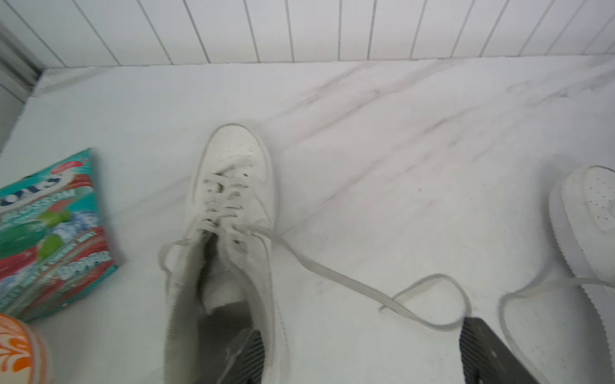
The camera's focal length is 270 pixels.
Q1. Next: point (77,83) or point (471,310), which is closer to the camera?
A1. point (471,310)

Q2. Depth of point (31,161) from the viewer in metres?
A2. 0.369 meters

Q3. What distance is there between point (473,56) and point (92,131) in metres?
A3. 0.574 meters

